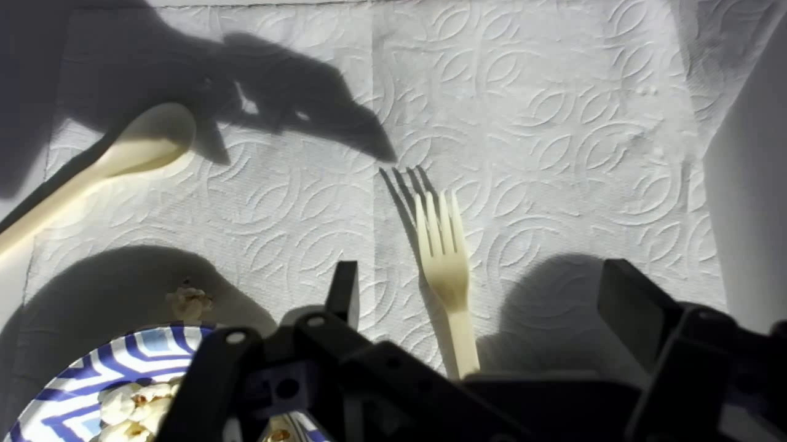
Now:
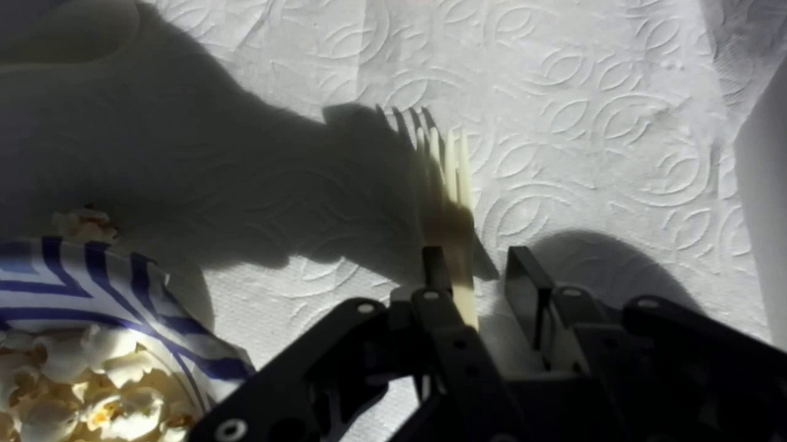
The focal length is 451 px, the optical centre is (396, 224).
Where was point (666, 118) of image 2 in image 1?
[641, 143]
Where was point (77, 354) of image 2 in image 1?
hidden
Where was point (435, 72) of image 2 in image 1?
[437, 130]
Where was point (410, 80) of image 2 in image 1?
[416, 140]
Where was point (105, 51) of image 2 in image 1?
[173, 151]
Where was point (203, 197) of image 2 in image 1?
[268, 263]
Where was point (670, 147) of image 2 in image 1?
[645, 170]
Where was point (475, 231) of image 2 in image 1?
[481, 265]
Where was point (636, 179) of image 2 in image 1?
[615, 203]
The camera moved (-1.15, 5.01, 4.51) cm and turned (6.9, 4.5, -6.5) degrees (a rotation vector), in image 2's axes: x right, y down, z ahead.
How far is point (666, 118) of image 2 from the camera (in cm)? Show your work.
In image 1: (641, 143)
Lens distortion: small
With the camera's turn undone = (641, 143) rotated by (-6.9, -4.5, 6.5) degrees = (599, 225)
Parallax in y = 225 - 118 = 107 px
Pixels from centre = 225 - 224 = 1 px
Depth = (focal length * move down - pixels from centre * move ahead) / parallax = (451 * 5.01 - 1 * 4.51) / 107 = (2259.51 - 4.51) / 107 = 2255 / 107 = 21.1 cm
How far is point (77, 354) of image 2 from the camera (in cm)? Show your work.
In image 1: hidden, so can't triangulate
Depth by eye ≈ 14.4 cm
